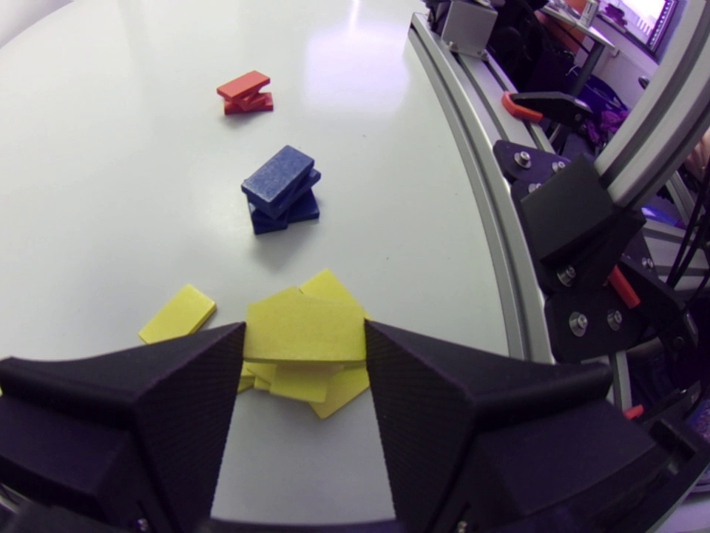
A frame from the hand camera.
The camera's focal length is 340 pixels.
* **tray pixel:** No tray in view
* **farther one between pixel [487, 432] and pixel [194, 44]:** Pixel [194, 44]
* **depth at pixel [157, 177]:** 0.20 m
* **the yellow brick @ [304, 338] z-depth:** 0.14 m
